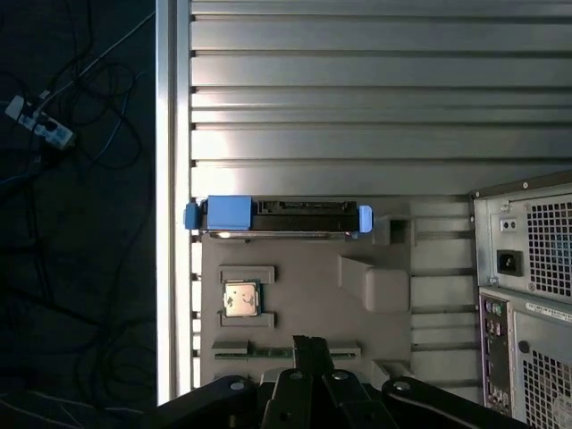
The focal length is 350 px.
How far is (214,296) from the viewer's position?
1.186 feet

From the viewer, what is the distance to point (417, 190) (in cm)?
37.9

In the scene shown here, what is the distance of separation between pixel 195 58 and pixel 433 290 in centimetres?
35.6

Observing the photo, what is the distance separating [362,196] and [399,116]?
96 millimetres

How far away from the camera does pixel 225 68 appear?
37.7 centimetres

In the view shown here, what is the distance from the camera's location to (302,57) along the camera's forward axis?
38.0 centimetres

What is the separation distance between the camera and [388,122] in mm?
381

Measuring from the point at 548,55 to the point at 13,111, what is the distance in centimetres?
141.8

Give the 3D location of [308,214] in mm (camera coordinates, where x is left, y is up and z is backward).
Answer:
(-14, 2, -220)

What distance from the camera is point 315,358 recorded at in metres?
0.131

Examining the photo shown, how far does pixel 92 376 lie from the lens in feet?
3.819

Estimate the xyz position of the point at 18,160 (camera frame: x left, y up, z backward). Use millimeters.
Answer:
(874, 191, -1142)

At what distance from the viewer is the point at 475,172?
381 mm

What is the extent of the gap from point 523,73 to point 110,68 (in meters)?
1.227

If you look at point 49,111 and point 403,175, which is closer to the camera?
point 403,175

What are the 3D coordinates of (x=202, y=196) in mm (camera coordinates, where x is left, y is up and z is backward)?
(88, 24, -373)

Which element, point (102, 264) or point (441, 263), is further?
point (102, 264)

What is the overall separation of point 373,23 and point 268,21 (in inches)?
4.49

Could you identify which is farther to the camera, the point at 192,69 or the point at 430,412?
the point at 192,69

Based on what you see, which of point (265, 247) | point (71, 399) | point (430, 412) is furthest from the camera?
point (71, 399)

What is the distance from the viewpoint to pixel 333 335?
14.36 inches

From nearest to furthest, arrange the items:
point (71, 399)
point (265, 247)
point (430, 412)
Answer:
point (430, 412) < point (265, 247) < point (71, 399)

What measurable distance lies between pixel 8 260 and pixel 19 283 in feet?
0.277
